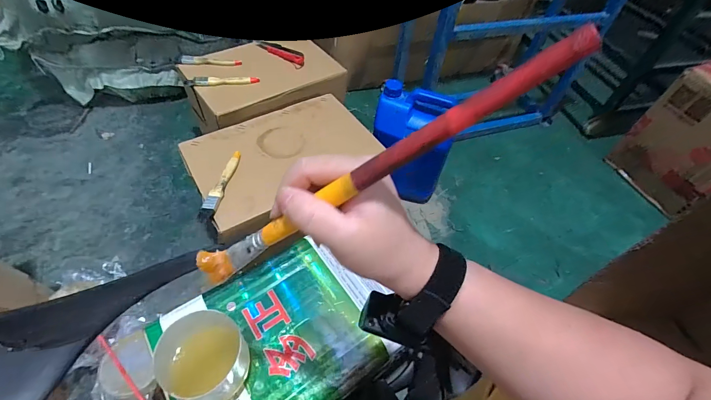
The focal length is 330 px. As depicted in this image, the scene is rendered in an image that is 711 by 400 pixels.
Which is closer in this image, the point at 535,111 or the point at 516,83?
the point at 516,83

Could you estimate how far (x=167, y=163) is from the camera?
927 mm

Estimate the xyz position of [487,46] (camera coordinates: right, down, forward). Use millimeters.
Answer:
(474, -551, 1183)

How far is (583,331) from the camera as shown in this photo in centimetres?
21.9

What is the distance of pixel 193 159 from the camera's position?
622 millimetres

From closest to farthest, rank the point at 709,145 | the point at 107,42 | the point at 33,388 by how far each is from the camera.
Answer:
1. the point at 33,388
2. the point at 709,145
3. the point at 107,42

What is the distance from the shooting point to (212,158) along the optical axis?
2.046 feet

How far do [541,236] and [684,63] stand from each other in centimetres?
50.7

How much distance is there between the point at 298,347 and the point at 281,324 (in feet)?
0.134

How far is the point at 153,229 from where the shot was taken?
0.812 m

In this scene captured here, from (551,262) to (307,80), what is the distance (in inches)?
30.76

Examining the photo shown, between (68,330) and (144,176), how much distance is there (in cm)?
81.3

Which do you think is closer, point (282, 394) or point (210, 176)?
point (282, 394)

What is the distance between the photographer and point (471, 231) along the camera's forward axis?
2.803 feet

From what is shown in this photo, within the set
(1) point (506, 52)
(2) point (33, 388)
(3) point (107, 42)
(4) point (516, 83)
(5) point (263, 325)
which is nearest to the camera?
(4) point (516, 83)

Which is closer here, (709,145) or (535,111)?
(709,145)

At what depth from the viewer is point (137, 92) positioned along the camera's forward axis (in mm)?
1038

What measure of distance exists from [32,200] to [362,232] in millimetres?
1023

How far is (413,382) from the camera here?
59.2 centimetres

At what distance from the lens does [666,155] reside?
0.853 m

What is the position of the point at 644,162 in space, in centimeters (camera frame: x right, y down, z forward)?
(81.9, -10.6, 93.1)

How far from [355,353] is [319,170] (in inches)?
12.83

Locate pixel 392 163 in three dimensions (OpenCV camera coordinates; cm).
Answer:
(2.0, -2.0, 18.2)
